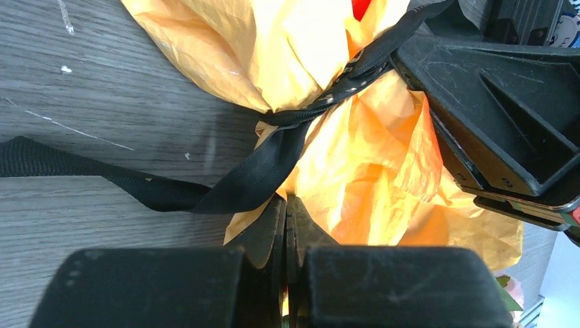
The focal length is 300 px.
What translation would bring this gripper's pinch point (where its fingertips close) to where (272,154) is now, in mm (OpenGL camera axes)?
(-4, 22, 32)

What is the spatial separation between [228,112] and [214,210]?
0.050 metres

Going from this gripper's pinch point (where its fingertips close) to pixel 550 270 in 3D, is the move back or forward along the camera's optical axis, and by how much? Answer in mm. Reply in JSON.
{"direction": "forward", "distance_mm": 522}

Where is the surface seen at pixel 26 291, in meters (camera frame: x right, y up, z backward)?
(-0.103, -0.050, -0.115)

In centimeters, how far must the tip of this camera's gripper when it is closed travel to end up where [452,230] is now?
13.3

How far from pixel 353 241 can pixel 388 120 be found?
6.0 centimetres

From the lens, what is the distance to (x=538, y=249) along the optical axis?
571 mm

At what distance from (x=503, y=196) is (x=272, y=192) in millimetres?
103

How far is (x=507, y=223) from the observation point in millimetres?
205

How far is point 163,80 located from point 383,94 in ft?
0.309

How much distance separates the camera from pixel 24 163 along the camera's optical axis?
0.339ft

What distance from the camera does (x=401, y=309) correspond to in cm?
3.0

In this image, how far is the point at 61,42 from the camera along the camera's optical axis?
105mm

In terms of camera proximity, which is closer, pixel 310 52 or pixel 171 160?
pixel 310 52

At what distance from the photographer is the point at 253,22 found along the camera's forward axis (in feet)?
0.322

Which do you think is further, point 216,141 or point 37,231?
point 216,141

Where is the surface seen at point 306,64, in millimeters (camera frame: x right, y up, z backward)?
(6, 37, -108)

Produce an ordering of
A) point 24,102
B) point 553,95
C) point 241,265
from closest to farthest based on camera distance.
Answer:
point 241,265
point 24,102
point 553,95

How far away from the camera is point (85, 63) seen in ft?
0.362

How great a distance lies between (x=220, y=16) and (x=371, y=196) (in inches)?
4.00

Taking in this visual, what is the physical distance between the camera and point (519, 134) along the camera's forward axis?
12.4cm

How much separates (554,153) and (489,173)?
24 millimetres

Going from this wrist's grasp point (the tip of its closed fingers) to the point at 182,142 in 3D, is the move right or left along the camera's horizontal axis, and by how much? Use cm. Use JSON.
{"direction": "left", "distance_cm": 4.7}

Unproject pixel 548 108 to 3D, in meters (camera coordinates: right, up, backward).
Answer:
(0.110, 0.024, -0.124)

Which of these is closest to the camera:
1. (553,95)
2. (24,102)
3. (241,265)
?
(241,265)

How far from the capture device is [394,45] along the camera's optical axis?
0.116m

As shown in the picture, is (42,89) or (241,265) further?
(42,89)
